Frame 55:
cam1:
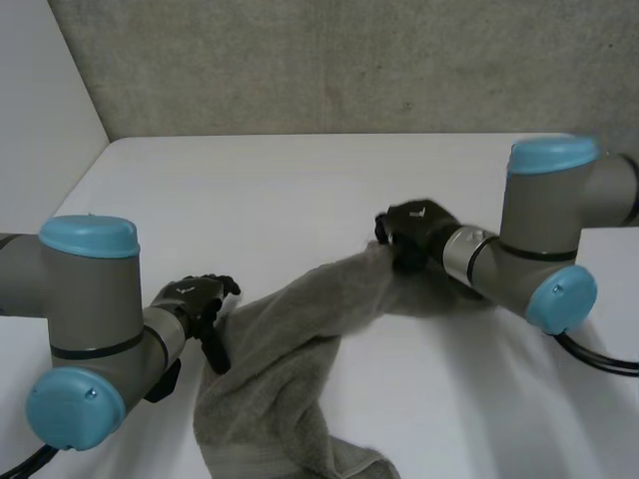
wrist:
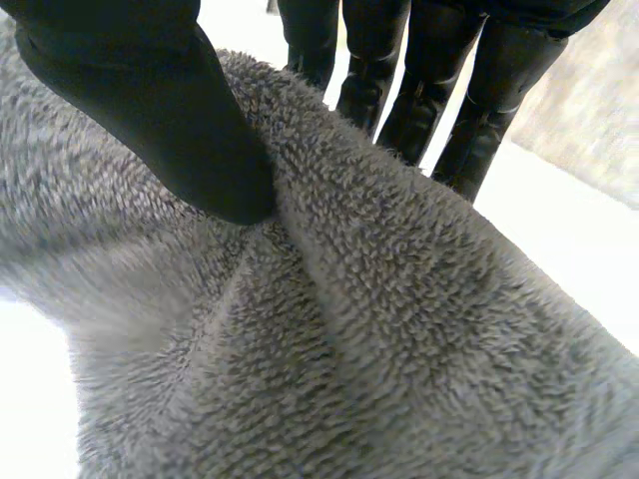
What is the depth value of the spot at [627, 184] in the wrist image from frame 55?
0.47 m
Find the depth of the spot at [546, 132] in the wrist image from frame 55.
0.52 m
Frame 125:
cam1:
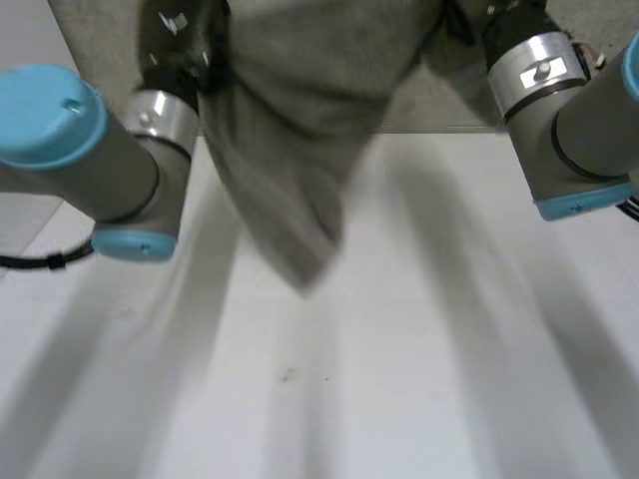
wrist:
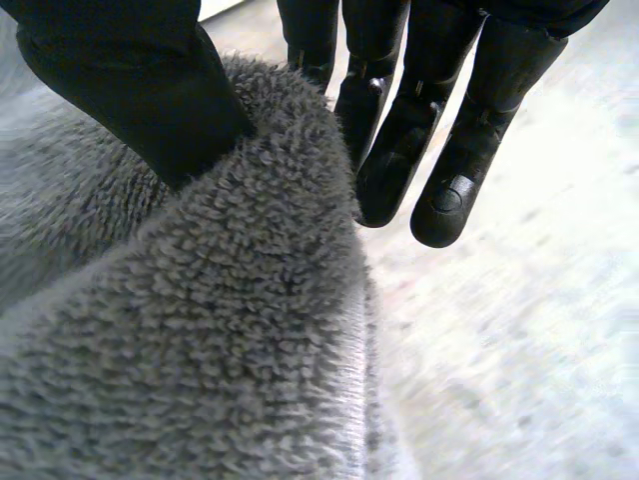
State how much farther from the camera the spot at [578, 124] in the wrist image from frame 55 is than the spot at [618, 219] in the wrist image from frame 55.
0.07 m
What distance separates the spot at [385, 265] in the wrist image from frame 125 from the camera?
0.59 m
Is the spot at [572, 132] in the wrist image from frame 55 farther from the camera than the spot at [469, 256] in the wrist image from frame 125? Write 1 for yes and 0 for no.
0
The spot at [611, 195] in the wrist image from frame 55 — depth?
0.49 m
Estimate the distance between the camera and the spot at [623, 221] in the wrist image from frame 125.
0.62 m
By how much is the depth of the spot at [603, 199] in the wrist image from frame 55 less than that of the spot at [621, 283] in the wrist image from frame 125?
0.09 m
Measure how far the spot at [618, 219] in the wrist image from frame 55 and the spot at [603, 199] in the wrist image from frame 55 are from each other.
0.05 m
